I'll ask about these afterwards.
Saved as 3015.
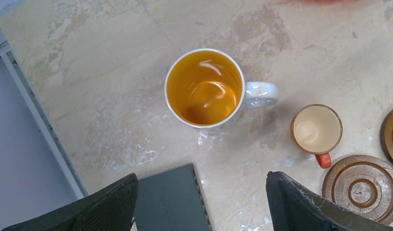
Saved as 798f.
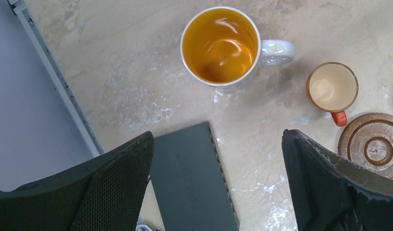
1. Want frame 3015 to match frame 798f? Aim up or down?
down
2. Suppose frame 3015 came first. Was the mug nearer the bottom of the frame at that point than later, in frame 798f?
yes
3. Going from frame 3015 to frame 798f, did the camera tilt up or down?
down
